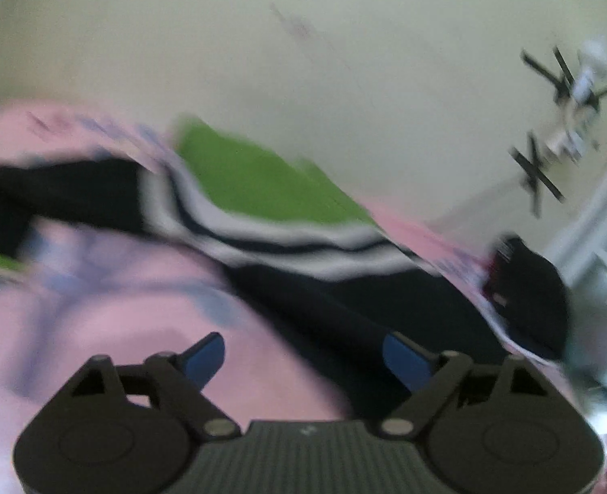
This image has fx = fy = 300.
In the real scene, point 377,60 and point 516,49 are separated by 26 cm, point to point.
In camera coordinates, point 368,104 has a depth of 39 cm.
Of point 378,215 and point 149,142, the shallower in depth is point 149,142.
